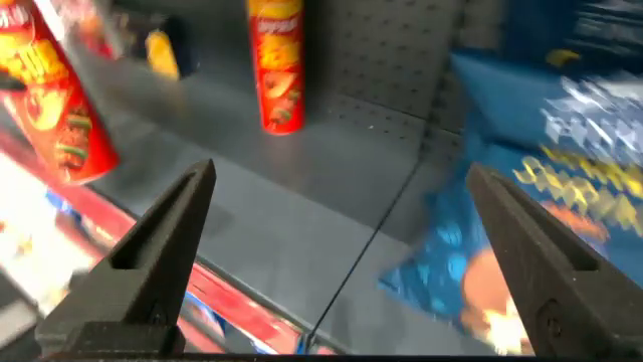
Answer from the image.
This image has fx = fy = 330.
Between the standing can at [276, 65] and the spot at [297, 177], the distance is 14.8 cm.
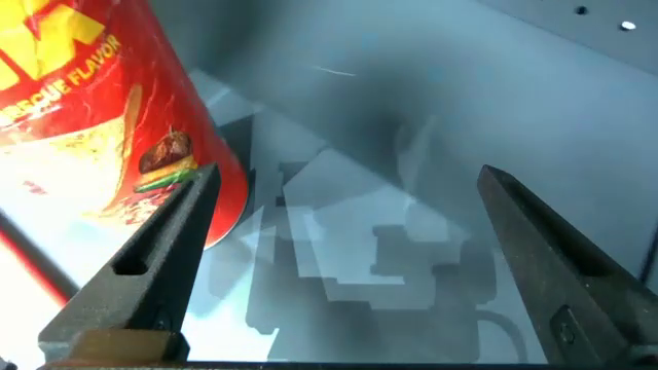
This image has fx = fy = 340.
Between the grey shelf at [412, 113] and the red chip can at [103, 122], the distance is 15.8 cm.
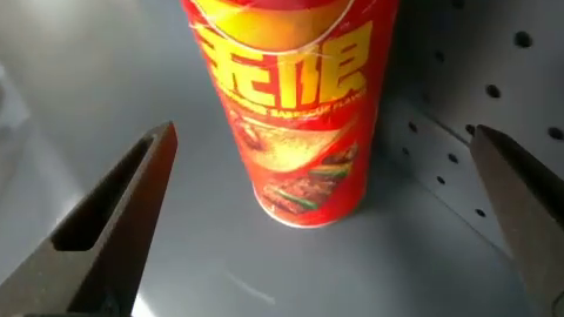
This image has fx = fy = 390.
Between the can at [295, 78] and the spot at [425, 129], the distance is 10.4 cm.
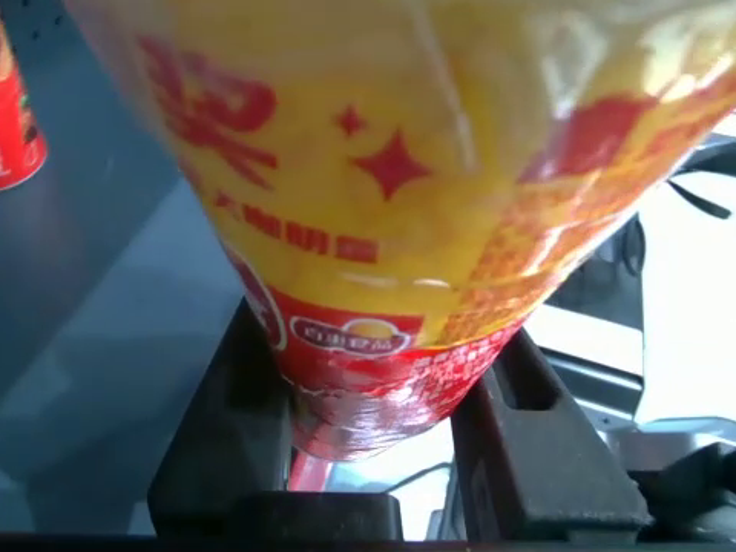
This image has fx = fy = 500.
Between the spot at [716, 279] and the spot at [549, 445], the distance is 55.4 cm.
